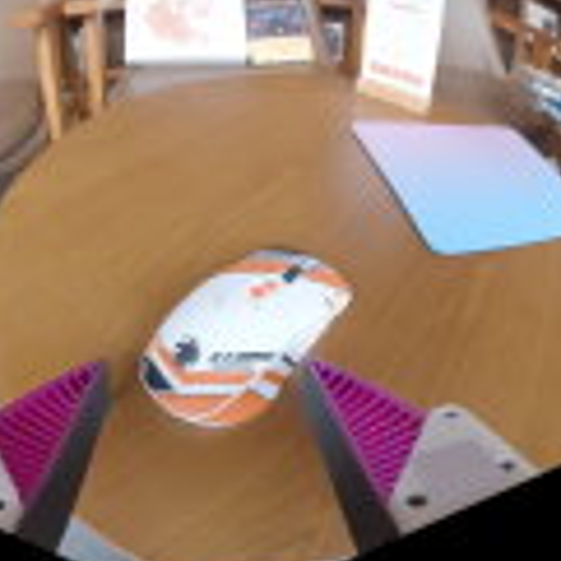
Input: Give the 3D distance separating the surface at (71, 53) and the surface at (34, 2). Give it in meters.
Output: 0.235 m
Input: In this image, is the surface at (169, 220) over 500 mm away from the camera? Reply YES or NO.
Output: NO
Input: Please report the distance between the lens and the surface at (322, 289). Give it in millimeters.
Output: 230 mm
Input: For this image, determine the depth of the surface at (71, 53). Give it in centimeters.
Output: 92.9 cm
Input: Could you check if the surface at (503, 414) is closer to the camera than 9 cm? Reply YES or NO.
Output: NO
